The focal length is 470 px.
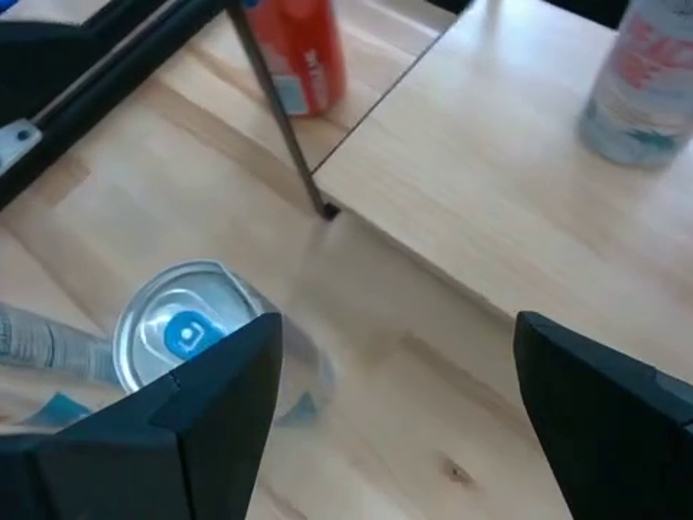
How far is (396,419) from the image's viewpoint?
0.264 meters

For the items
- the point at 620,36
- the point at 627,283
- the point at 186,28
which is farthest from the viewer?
the point at 186,28

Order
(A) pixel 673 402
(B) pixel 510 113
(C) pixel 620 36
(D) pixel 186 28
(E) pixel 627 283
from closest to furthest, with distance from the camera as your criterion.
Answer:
1. (A) pixel 673 402
2. (C) pixel 620 36
3. (E) pixel 627 283
4. (B) pixel 510 113
5. (D) pixel 186 28

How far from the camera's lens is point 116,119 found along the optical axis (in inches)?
15.00

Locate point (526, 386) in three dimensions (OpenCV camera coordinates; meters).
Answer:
(0.039, 0.027, 0.100)

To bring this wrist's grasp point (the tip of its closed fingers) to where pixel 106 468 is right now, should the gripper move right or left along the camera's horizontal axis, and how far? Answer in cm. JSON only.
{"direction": "left", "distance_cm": 3.4}

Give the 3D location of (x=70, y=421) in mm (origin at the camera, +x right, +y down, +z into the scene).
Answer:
(-146, 85, 252)

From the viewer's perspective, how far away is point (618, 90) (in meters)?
0.214

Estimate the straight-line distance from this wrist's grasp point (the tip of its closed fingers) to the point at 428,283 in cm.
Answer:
18.6

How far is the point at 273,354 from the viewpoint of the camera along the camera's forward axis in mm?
87

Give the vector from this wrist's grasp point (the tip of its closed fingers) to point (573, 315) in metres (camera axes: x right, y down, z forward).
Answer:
(0.099, 0.010, 0.120)

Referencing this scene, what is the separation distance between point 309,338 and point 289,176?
118 millimetres

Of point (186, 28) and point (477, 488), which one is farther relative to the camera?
point (186, 28)

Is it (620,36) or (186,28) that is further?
(186,28)

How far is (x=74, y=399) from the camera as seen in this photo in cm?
24.3

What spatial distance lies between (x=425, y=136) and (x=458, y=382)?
146mm

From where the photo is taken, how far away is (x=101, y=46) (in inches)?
6.13

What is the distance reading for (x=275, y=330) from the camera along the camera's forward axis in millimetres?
96

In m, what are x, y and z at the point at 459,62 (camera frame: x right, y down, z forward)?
(0.073, -0.127, 0.298)

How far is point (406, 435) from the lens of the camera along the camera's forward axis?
0.854 ft

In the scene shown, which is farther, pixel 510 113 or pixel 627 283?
pixel 510 113

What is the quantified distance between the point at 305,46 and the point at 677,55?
0.652ft

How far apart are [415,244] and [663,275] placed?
0.126 meters

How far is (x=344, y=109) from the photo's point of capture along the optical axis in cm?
35.0

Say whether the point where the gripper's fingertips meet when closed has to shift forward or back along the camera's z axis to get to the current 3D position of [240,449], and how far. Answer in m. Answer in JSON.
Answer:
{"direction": "back", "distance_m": 0.040}

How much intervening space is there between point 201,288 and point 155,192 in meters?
0.213

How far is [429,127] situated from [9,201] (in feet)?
1.051
